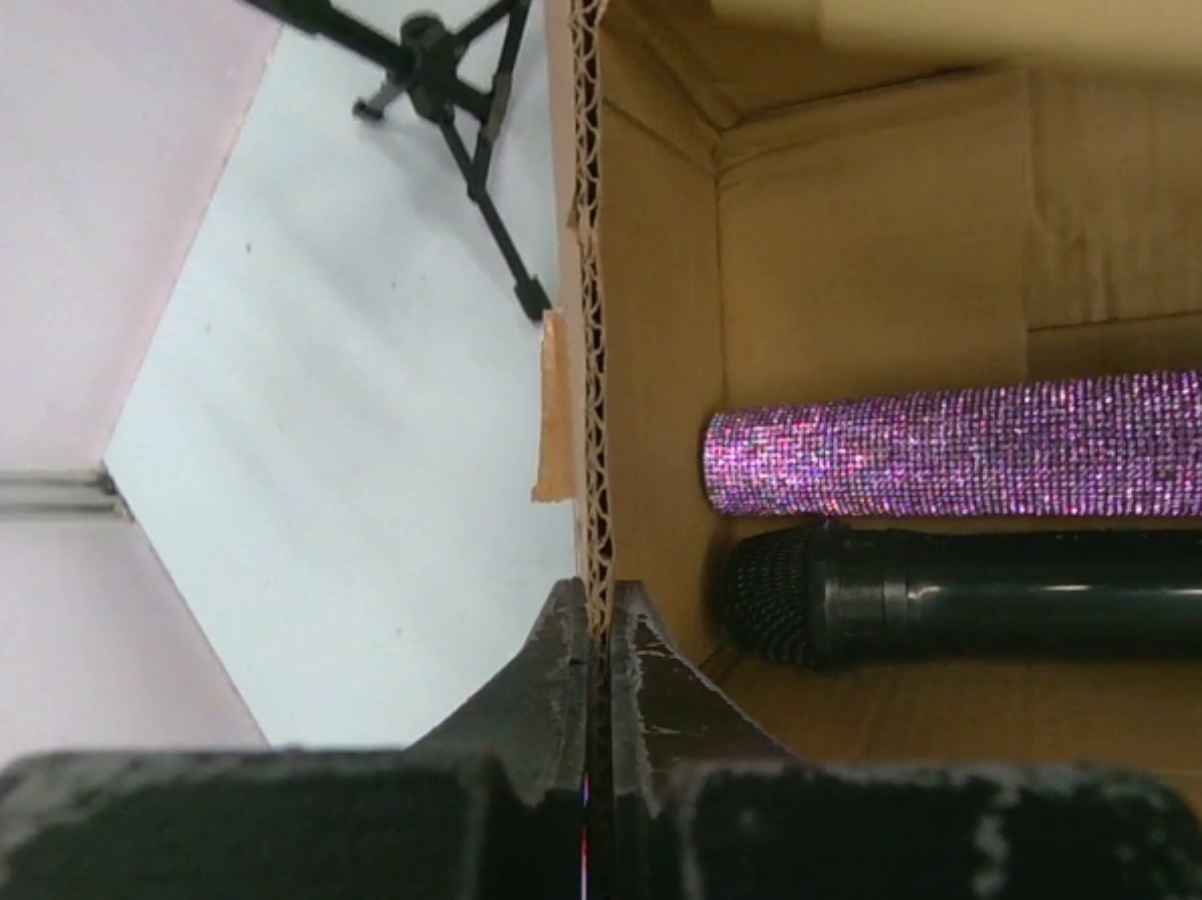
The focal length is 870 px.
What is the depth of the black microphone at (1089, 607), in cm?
24.4
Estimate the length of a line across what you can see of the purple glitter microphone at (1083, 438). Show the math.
Physical span ≈ 3.7 cm
Opposite edges: (1080, 381), (1088, 513)
Span in the image = √((1088 - 1080)² + (513 - 381)²) = 132 px
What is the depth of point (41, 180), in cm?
55.5
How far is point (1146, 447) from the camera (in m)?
0.229
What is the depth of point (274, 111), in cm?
57.3
